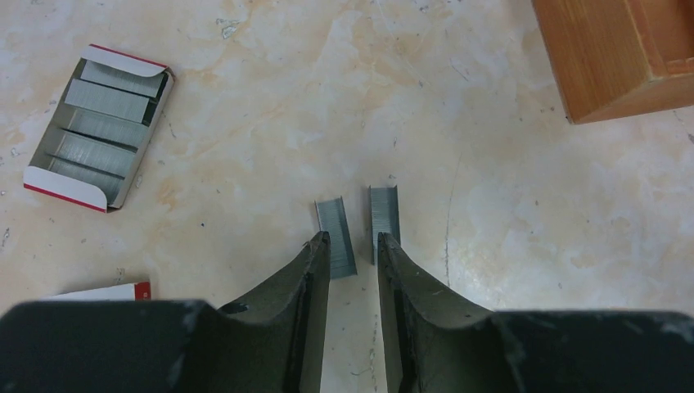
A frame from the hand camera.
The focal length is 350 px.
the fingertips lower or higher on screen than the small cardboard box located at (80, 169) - lower
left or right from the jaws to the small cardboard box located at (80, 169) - left
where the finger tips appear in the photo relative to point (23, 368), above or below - above
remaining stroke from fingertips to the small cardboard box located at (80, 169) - 1.1 inches
